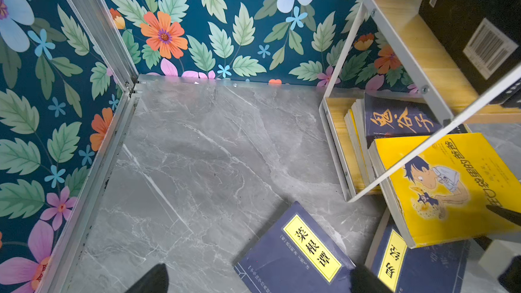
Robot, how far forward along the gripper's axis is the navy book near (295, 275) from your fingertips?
Estimated 11.8 cm.
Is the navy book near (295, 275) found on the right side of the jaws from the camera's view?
yes
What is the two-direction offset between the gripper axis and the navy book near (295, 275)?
Shift 5.0 cm right and 16.5 cm down.
